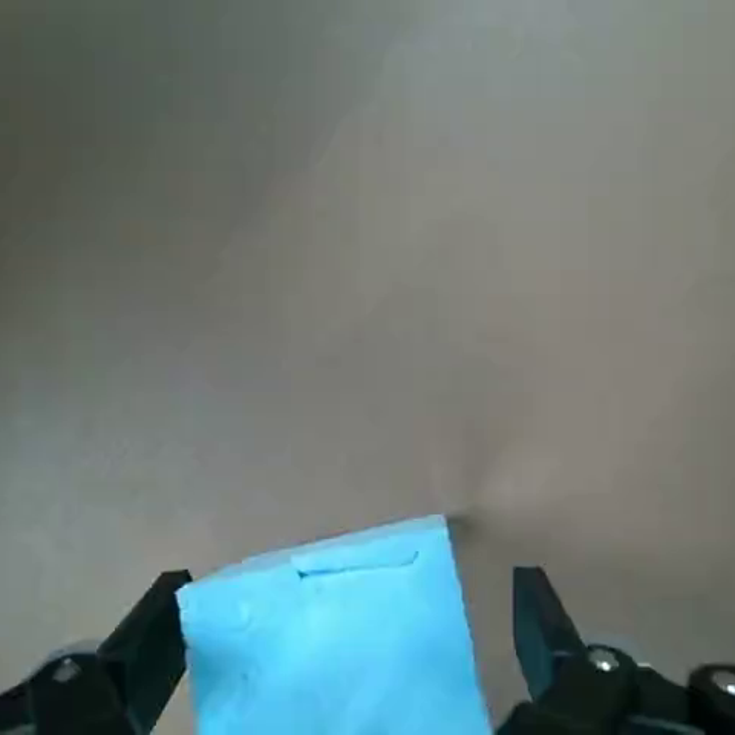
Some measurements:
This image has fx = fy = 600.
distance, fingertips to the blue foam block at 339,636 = 3.4 cm.
